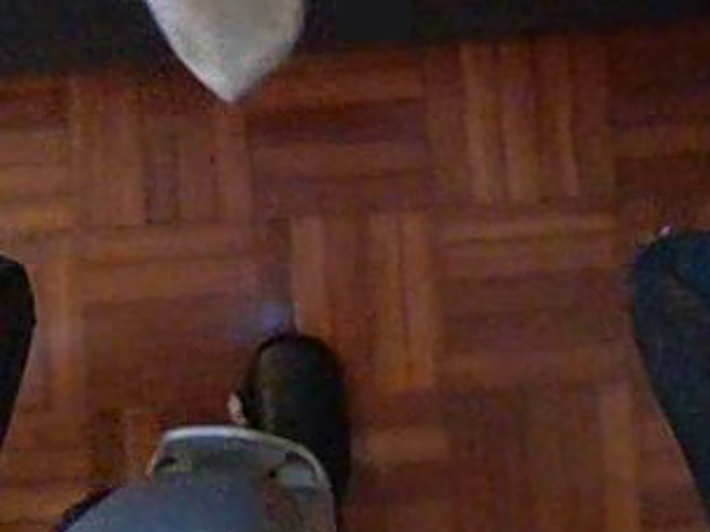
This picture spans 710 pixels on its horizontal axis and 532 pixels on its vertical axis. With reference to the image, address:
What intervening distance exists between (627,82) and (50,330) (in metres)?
0.443

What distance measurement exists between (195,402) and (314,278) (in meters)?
0.123

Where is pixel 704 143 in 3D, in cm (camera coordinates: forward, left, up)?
(65.7, -24.3, 8.6)

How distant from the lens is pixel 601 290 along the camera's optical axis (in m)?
0.662

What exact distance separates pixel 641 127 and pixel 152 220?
0.348 m

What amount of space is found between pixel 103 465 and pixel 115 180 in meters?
0.206

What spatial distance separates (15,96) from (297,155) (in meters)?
0.204

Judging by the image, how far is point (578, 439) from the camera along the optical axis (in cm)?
66.9

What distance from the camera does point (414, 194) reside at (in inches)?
25.88

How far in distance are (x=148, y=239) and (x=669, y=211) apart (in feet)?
1.201

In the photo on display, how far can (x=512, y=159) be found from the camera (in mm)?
654

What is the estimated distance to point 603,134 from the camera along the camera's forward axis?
65.3cm

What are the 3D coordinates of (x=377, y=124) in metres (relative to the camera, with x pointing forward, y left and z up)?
(0.652, -0.015, 0.099)

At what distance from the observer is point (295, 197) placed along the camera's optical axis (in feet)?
2.165

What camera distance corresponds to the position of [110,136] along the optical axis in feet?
2.150

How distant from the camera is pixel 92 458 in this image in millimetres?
684

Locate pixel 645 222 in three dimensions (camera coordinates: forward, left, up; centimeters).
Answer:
(66.0, -20.2, 3.1)

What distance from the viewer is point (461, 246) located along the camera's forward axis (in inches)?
26.03
